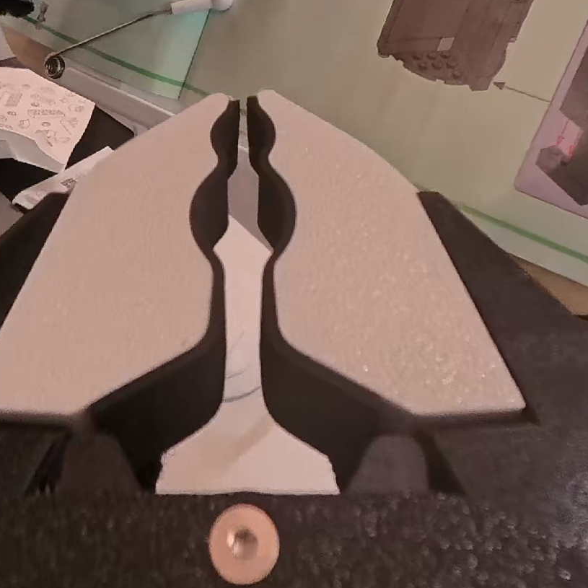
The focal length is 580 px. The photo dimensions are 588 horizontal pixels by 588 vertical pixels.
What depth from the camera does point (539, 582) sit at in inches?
2.27

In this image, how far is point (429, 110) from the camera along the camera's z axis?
0.213 m

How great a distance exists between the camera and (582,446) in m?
0.070

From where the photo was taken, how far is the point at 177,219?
0.292 ft

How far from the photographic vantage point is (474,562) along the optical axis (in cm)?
5.8
